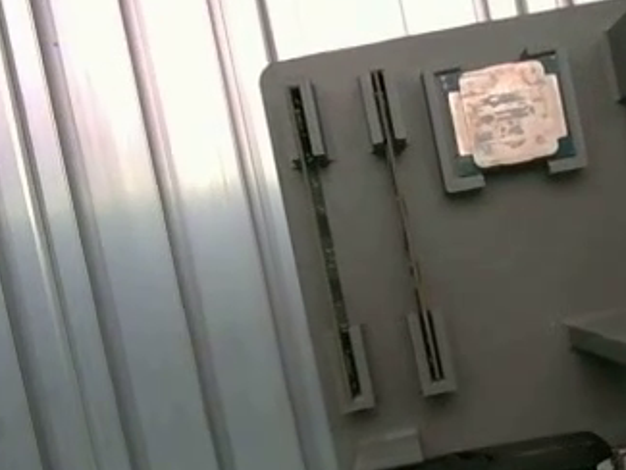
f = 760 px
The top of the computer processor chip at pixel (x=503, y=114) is 2.2 centimetres above the table.
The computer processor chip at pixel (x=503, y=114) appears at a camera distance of 33.4 centimetres.
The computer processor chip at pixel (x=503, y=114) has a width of 4.8 centimetres.
